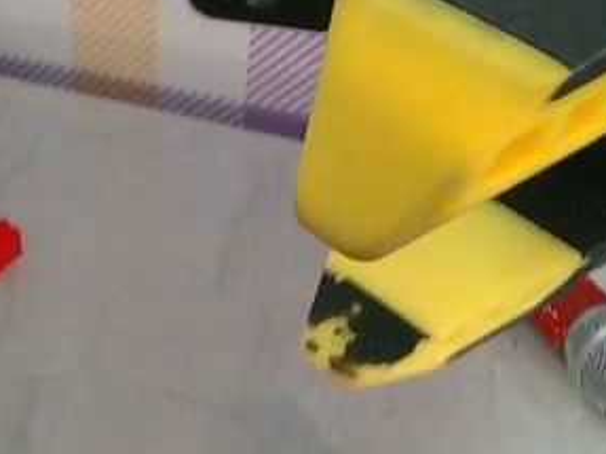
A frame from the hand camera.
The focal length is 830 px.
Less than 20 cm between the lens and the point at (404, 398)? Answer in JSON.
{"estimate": false}
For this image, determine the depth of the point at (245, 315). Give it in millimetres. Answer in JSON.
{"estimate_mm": 464}
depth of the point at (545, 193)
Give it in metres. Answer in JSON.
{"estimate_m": 0.194}
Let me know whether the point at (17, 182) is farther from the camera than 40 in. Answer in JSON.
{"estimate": false}
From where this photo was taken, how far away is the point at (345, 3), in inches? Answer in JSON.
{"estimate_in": 4.5}
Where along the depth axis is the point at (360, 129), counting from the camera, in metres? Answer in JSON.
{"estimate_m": 0.117}
